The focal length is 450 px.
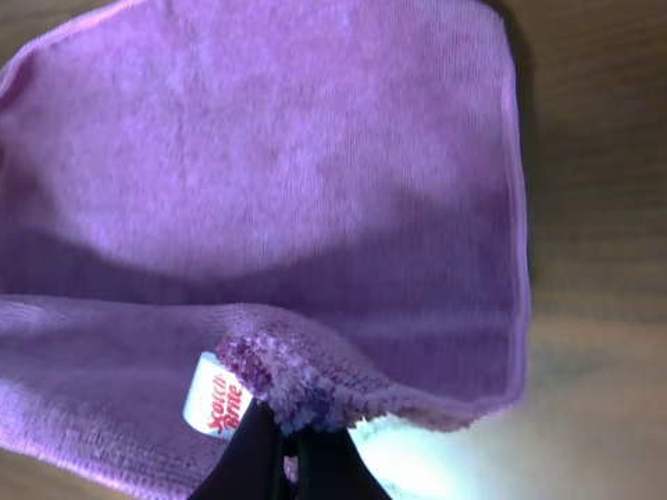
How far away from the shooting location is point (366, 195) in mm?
180

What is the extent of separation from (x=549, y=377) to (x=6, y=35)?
0.34 metres

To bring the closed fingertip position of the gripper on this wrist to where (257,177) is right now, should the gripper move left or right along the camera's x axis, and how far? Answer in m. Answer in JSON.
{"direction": "left", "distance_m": 0.023}

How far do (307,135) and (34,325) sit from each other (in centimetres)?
15.8

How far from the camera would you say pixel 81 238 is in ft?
0.76

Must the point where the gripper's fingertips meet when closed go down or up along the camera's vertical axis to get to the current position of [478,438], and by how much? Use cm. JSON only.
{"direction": "down", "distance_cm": 3.6}

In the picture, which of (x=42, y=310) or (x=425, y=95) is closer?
(x=425, y=95)

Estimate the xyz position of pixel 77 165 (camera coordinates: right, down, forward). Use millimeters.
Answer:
(-140, -46, 232)

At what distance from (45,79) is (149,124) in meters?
0.08

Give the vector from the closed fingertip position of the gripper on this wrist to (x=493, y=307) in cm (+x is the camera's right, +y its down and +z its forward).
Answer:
(6.7, -1.4, 7.3)

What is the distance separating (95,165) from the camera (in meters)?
0.23

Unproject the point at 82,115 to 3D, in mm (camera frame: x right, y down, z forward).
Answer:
(-136, -73, 230)

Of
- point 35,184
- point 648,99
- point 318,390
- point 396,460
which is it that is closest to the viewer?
point 318,390

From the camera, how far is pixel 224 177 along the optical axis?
203 millimetres

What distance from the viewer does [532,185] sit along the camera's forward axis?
167mm

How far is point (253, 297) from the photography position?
19.7 centimetres

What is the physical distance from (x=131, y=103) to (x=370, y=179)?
0.433 ft

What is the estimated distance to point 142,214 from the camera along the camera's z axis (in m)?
0.22

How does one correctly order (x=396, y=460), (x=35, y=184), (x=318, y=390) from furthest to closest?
(x=35, y=184), (x=396, y=460), (x=318, y=390)

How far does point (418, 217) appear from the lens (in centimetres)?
17.4

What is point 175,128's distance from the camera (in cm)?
21.1

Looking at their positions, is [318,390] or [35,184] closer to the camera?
[318,390]

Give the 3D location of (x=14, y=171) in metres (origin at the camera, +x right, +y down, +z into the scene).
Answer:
(-0.191, -0.047, 0.249)

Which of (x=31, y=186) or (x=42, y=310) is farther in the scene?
(x=31, y=186)

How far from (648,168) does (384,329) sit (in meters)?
0.10

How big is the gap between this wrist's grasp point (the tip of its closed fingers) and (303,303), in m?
0.10

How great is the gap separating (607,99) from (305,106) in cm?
10.8
